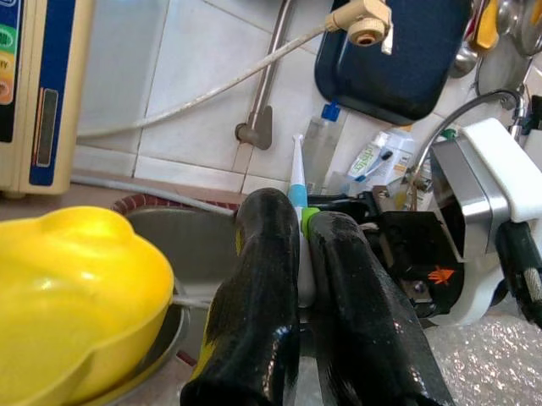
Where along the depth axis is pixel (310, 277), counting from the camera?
8 centimeters
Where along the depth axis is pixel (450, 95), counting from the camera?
82 centimeters
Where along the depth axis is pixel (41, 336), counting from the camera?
18 centimeters
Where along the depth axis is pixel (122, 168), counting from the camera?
50 centimeters
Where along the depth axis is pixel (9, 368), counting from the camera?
16 centimeters
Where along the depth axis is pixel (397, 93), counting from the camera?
63 centimeters
